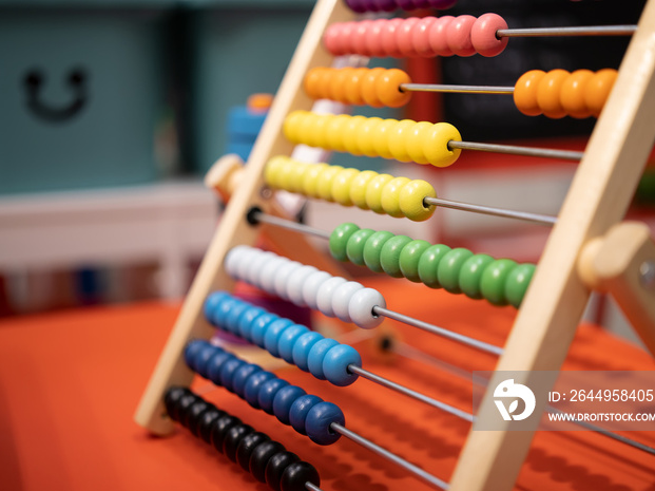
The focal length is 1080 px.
Operator: Could a parallel gripper set to 40 mm close around the yellow bead seen at (441,145)?
A. No
B. Yes
Robot: B. Yes
Operator: How long do you think the green bead seen at (474,275) is?
A. 30 mm
B. 19 mm
C. 49 mm
Robot: B. 19 mm
Operator: gripper aperture needed for the metal rod seen at (569,31) in millimetres?
Robot: 3 mm
Operator: Give the true size of the orange bead seen at (552,93) along its longest axis. I need it in millimetres.
Robot: 21 mm
Operator: Guess how far the green bead seen at (474,275) is from the lens.
A. 888 mm
B. 464 mm
C. 3253 mm
D. 1700 mm
Robot: B. 464 mm
